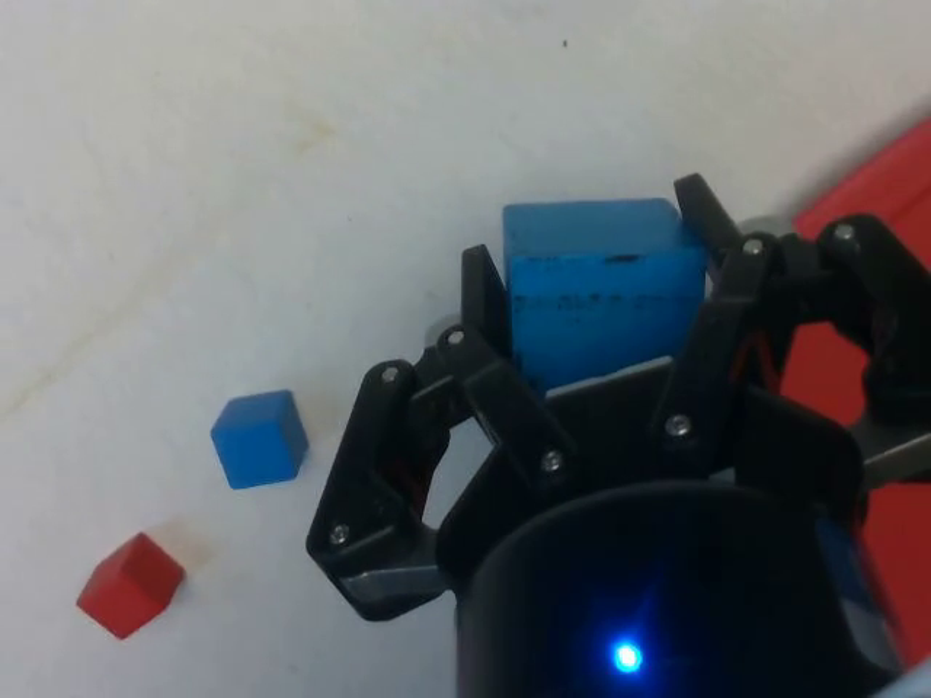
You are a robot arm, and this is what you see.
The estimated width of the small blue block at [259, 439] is 3.7 cm.
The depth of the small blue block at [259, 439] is 36.0 cm.
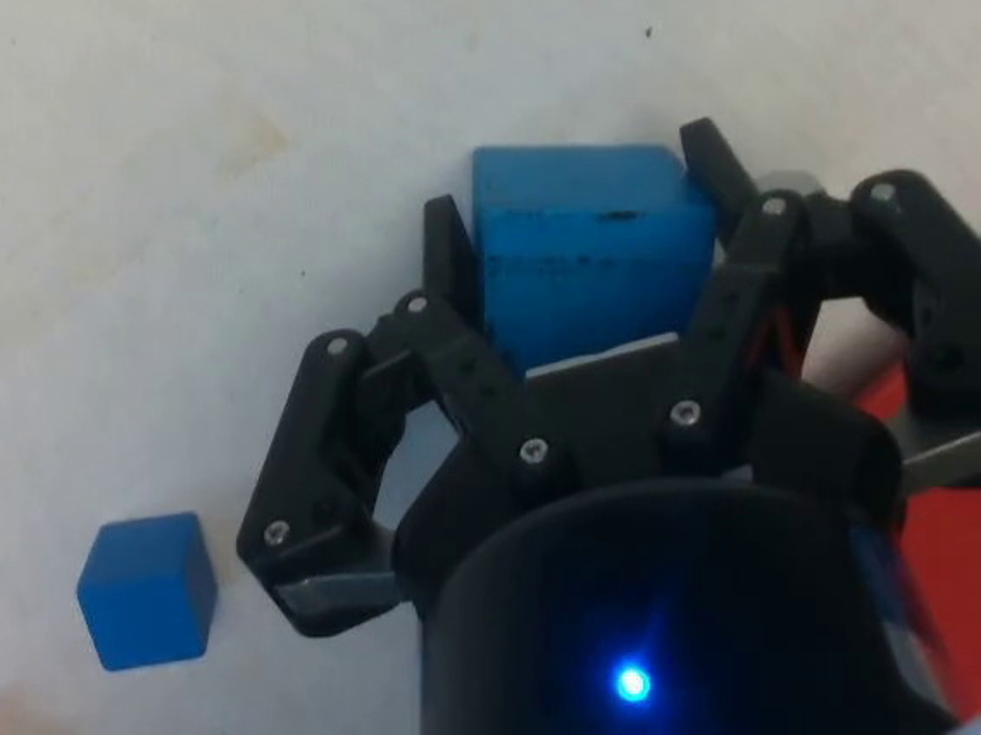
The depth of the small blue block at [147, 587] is 27.9 cm.
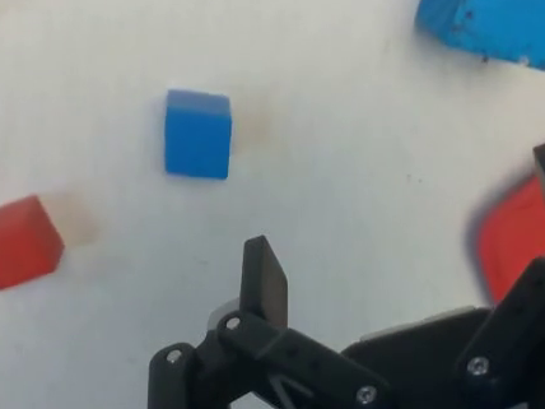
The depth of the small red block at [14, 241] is 35.3 cm.
